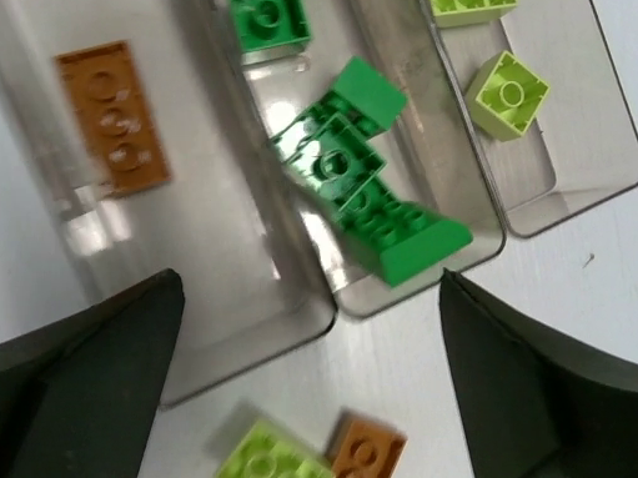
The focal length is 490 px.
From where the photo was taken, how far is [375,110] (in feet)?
0.709

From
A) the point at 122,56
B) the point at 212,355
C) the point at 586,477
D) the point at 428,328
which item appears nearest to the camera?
the point at 586,477

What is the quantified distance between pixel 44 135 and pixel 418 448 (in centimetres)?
24.3

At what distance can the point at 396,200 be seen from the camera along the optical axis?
0.769 feet

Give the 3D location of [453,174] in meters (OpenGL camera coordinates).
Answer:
(0.063, 0.030, -0.225)

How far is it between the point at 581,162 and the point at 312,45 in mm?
152

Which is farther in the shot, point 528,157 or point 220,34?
point 528,157

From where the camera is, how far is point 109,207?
22.7 centimetres

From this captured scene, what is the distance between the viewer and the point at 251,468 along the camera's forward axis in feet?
0.737

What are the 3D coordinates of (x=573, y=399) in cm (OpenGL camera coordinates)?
(3.7, -2.3, -6.9)

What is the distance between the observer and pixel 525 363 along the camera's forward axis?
0.087 m

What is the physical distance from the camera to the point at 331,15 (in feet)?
0.801

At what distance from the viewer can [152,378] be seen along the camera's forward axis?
0.127 m

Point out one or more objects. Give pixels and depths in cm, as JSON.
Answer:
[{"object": "loose orange brick", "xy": [361, 466], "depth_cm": 24.6}, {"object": "loose lime brick", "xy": [265, 468], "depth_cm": 22.7}]

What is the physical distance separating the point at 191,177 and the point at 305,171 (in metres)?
0.059

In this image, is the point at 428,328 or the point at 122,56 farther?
the point at 428,328

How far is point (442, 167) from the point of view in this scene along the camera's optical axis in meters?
0.234

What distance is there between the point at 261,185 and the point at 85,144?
0.082 meters
